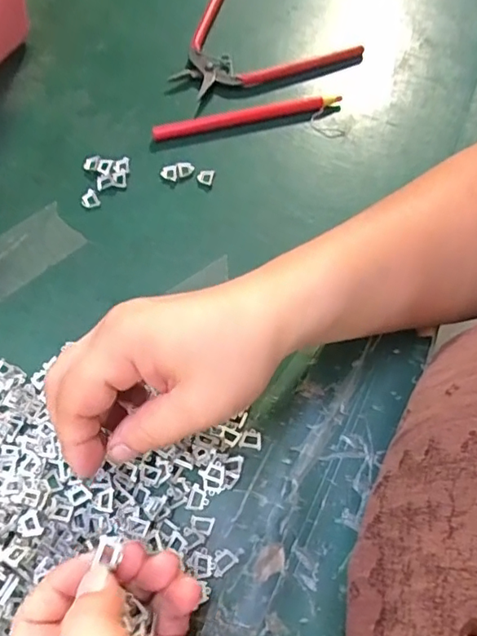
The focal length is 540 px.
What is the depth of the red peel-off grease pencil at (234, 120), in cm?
39.9
